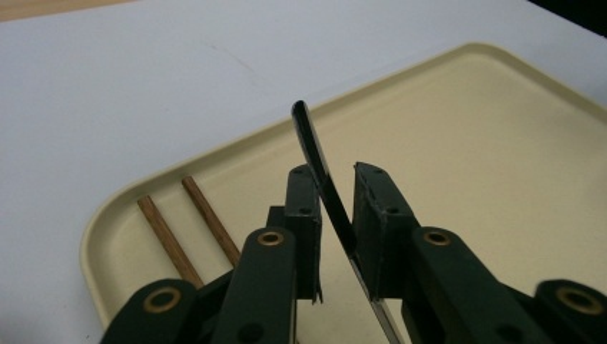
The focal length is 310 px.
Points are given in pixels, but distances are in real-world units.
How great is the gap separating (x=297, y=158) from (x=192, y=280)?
0.094 m

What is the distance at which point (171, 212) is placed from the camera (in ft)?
0.529

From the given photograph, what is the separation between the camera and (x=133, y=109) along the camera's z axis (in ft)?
0.677

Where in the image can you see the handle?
(322,168)

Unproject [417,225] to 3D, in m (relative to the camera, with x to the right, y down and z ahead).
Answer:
(0.028, 0.013, 0.077)

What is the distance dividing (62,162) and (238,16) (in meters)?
0.205

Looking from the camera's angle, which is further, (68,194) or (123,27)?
(123,27)

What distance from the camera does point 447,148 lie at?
0.224 m

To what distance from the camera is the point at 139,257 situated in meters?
0.145

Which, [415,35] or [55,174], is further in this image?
[415,35]

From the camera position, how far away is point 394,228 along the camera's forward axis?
0.248 ft

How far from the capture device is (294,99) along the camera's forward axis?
23.5 cm

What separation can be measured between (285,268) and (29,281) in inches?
5.58

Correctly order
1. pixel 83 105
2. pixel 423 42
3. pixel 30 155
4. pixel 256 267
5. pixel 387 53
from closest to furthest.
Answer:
pixel 256 267
pixel 30 155
pixel 83 105
pixel 387 53
pixel 423 42

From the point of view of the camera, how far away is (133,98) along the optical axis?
21.3 cm

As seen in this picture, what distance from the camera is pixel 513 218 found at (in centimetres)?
19.3

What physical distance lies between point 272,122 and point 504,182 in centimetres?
16.4

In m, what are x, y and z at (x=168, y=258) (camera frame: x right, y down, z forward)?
(-0.065, 0.042, 0.147)
